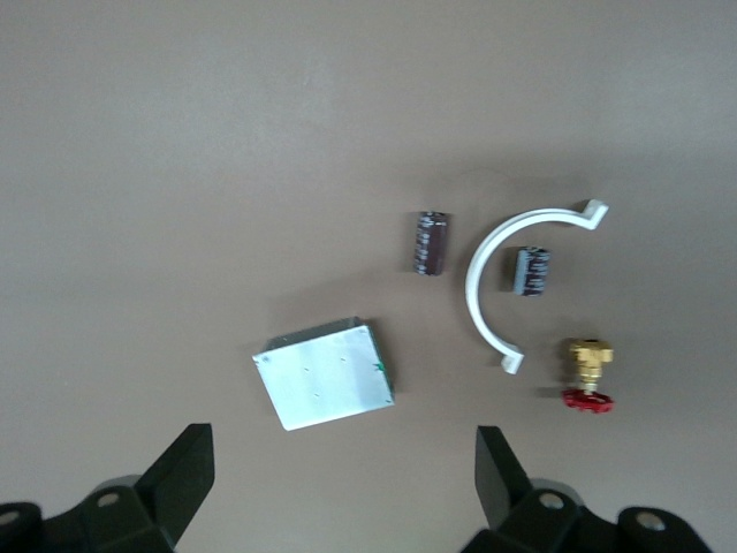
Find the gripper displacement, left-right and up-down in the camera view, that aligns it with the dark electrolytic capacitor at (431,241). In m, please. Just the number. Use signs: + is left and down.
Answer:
(-0.068, -0.077)
